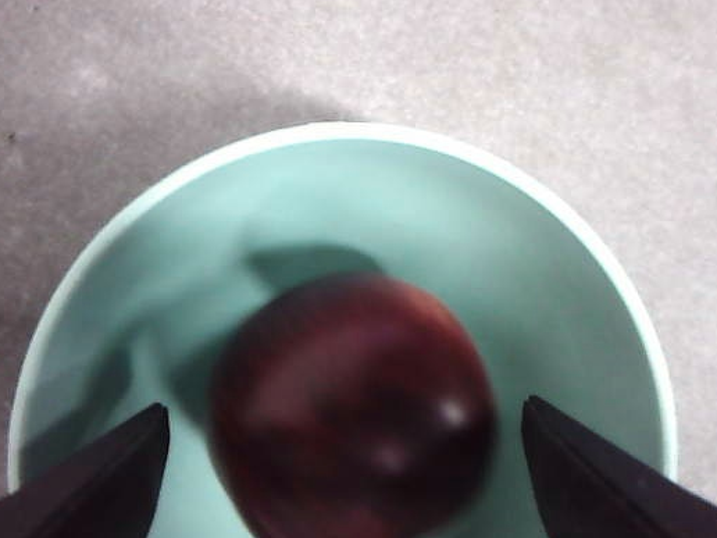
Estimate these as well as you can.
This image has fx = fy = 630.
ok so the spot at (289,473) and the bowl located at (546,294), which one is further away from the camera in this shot The bowl located at (546,294).
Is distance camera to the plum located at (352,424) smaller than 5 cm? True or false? False.
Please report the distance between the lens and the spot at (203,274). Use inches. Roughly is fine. 6 in.
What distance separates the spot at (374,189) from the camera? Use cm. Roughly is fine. 14 cm.
